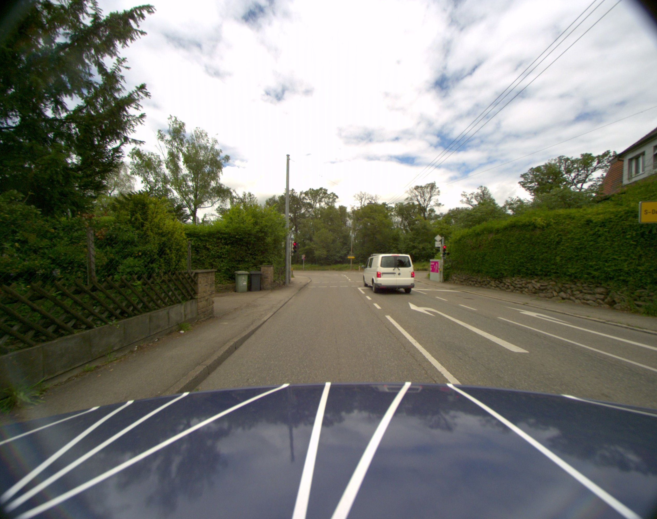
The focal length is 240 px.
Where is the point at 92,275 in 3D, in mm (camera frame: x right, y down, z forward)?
(-4034, 268, 4041)

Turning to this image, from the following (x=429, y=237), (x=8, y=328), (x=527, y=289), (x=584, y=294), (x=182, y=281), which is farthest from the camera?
(x=429, y=237)

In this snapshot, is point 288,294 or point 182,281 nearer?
point 182,281

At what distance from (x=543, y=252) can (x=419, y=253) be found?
120 feet

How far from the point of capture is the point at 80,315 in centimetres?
306

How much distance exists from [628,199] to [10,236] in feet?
50.5

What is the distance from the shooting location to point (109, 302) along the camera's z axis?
348cm

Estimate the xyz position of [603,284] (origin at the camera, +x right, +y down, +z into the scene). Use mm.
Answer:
(9467, 859, 8120)

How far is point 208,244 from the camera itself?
11258 millimetres

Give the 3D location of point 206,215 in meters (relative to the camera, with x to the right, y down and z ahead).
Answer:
(-35.61, -12.73, 69.46)

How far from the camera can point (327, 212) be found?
5897 cm

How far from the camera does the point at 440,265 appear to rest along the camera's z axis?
1981 centimetres

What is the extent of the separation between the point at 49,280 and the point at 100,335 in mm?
1122

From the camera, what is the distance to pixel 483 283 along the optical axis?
585 inches

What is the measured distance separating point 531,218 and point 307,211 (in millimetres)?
53345

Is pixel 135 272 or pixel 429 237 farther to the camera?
pixel 429 237

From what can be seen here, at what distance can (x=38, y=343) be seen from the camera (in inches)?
103

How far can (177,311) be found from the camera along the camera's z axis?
194 inches

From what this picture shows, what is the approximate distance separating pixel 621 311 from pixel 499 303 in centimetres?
332

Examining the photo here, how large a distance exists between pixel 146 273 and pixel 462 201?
7575cm

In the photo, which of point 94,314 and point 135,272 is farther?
point 135,272

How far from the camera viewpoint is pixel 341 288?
15.2m

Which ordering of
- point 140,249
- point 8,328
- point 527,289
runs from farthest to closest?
1. point 527,289
2. point 140,249
3. point 8,328
